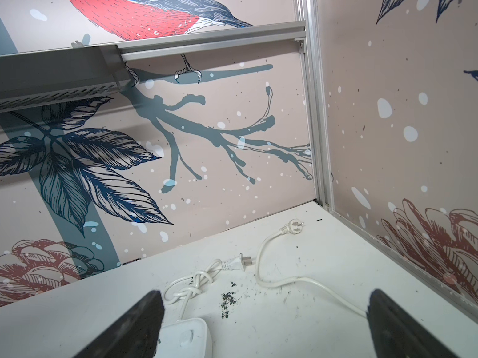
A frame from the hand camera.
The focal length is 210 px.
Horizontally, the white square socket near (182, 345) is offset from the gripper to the left.
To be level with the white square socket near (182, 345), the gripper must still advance 0.084 metres.
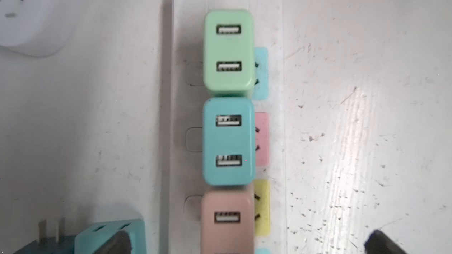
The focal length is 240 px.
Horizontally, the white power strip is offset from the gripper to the right.
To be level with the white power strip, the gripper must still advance 0.115 metres.
